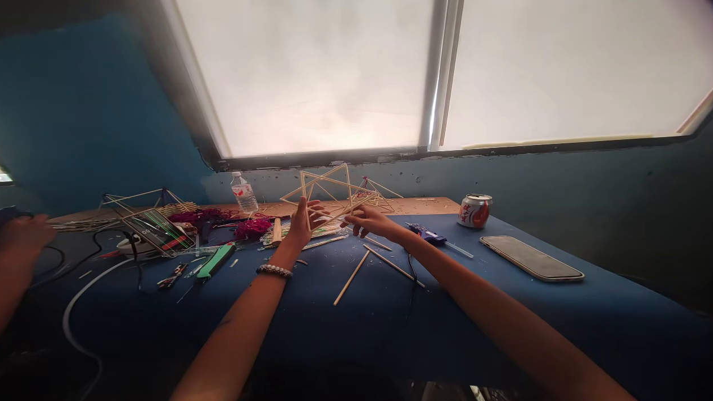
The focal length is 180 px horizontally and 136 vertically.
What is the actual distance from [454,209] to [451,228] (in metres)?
0.18

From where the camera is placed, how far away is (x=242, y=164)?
0.80 metres

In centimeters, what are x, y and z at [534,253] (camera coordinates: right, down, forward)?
(35.5, 14.2, 40.2)

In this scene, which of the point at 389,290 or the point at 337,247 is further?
the point at 337,247

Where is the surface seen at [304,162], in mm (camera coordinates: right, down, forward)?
(-243, -235, 806)

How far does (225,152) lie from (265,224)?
572mm

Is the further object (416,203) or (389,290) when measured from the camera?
(416,203)

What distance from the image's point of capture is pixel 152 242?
15.15 inches

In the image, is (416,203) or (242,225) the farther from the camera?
(416,203)

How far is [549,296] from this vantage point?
298 mm

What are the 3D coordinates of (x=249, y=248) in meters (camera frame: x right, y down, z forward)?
(-0.282, 0.166, 0.446)

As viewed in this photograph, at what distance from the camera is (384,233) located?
342mm

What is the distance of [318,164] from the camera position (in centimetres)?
81.4

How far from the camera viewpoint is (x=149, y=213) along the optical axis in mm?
406

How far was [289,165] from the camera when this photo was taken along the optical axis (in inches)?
32.11

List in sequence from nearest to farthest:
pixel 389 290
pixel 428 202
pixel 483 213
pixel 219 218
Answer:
pixel 389 290
pixel 483 213
pixel 219 218
pixel 428 202

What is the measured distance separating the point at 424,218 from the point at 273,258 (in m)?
0.49

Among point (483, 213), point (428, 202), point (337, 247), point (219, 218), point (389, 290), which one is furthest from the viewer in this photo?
point (428, 202)

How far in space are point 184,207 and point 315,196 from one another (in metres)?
0.55

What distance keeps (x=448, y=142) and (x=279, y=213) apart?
80.0cm

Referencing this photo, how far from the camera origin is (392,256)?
413 millimetres

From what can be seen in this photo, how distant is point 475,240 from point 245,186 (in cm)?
78.2

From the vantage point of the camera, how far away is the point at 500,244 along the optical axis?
1.439ft
